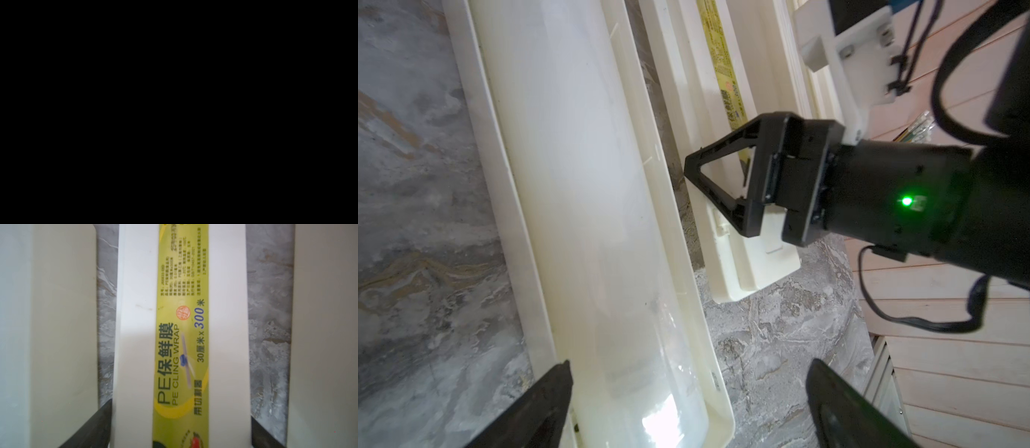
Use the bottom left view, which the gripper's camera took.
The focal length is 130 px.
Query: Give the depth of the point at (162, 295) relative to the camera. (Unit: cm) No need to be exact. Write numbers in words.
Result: seven centimetres
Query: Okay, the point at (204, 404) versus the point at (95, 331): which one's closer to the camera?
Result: the point at (204, 404)
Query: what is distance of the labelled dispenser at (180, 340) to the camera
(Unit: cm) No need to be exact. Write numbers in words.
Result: seven centimetres
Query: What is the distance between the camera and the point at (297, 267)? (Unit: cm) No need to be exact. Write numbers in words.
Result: thirteen centimetres
